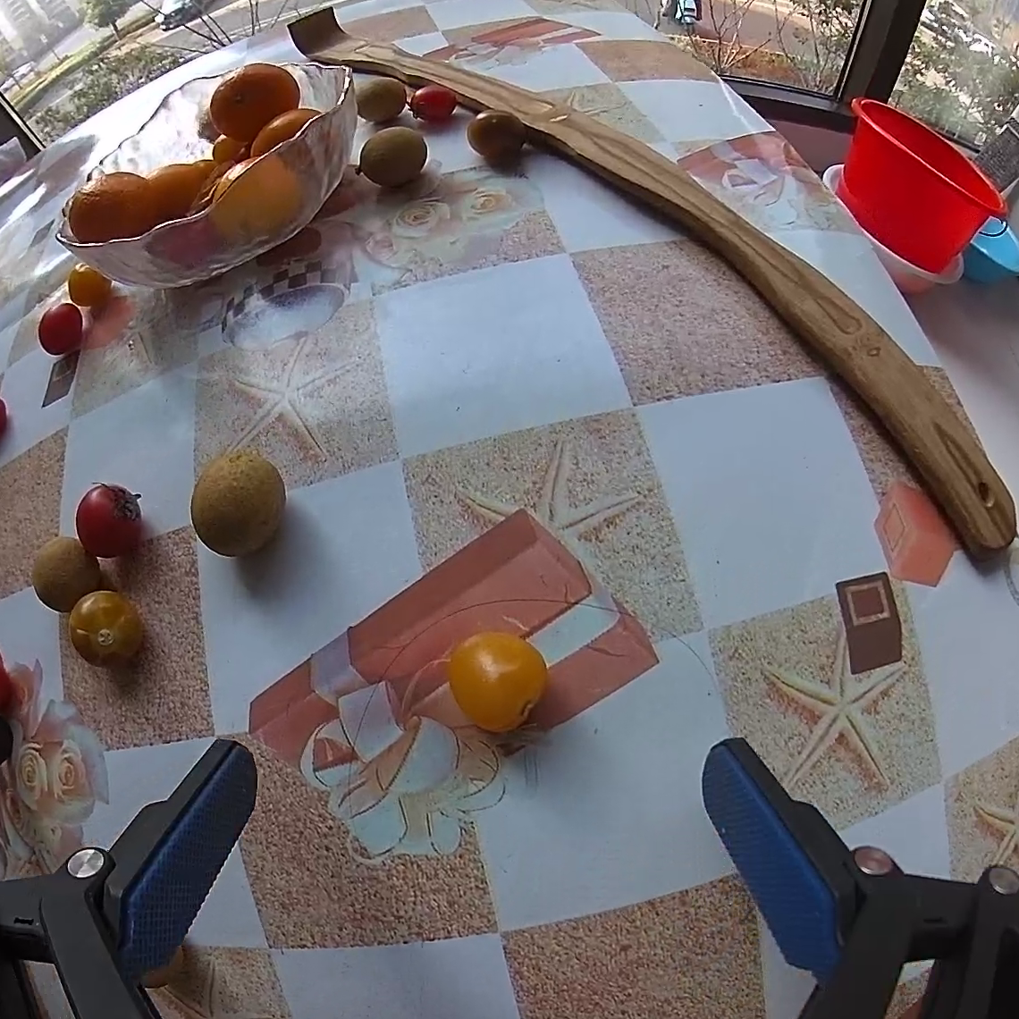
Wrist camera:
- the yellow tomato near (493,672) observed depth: 4.5 inches
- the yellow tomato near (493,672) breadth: 0.9 inches
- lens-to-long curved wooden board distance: 4.9 inches
